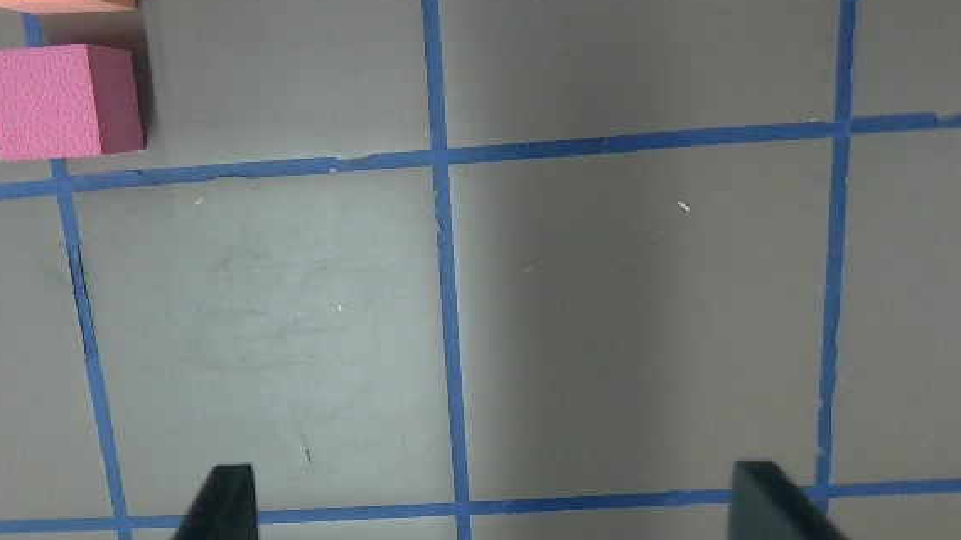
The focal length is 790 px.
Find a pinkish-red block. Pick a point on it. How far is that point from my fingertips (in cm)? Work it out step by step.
Where the fingertips would meet: pixel (492, 474), depth ≈ 15.9 cm
Pinkish-red block: pixel (59, 100), depth ≈ 42.8 cm
Ahead = object depth − fingertip depth = 42.8 − 15.9 = 26.9 cm
Right of the fingertips ≈ -21.6 cm
Down from the fingertips ≈ -13.8 cm
Distance = √(ahead² + right² + down²) = √(26.9² + (-21.6)² + (-13.8)²) = 37.2 cm
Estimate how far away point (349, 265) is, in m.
0.503
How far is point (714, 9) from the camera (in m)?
0.458
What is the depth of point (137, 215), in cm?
50.2
